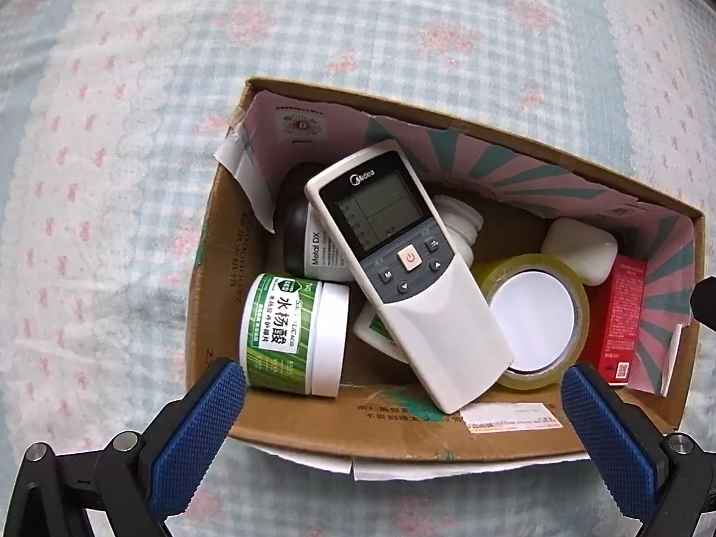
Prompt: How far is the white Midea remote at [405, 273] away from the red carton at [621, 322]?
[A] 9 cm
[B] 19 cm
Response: B

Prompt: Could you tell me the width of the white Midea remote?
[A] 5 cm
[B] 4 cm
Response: A

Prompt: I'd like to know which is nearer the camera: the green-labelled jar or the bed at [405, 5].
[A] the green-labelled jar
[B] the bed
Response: A

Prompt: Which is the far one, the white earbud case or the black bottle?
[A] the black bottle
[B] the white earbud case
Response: B

